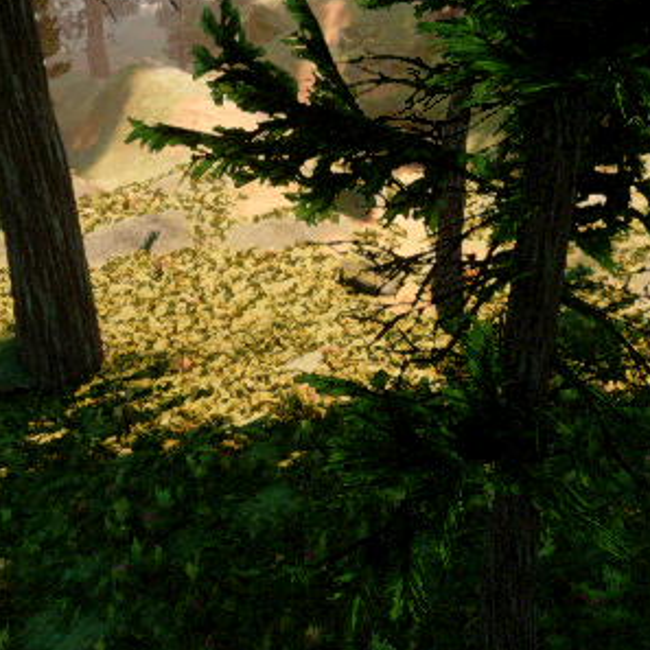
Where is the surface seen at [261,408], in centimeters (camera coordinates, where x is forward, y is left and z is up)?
(1370, 121, -141)

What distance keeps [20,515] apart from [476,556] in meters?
7.67

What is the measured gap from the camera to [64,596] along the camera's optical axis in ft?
32.0

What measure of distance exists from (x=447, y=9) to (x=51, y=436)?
138 feet

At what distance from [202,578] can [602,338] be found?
345 inches

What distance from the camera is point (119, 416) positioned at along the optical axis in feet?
48.0

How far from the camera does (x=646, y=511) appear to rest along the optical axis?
320 inches

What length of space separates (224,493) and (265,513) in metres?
1.07

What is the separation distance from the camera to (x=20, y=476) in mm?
13450

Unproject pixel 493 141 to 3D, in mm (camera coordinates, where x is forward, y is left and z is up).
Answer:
(39751, -9821, 10880)

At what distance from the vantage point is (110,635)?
8.37 m

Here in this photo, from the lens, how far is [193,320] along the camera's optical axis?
19.7m

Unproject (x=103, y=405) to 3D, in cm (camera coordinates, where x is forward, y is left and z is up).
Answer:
(1590, 485, -161)

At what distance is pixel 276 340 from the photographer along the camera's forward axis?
57.5 feet

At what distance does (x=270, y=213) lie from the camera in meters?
24.4

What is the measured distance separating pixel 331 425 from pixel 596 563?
4998 mm

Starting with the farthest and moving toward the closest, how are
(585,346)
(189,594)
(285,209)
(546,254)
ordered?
(285,209) → (585,346) → (189,594) → (546,254)

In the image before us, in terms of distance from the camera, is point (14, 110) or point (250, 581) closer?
point (250, 581)

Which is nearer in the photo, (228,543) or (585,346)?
(228,543)

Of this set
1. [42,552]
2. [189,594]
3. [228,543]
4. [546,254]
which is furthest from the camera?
[42,552]

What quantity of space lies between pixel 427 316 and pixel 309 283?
3.96 metres

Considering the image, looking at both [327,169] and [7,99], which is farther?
[7,99]

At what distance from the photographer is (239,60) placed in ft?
17.6
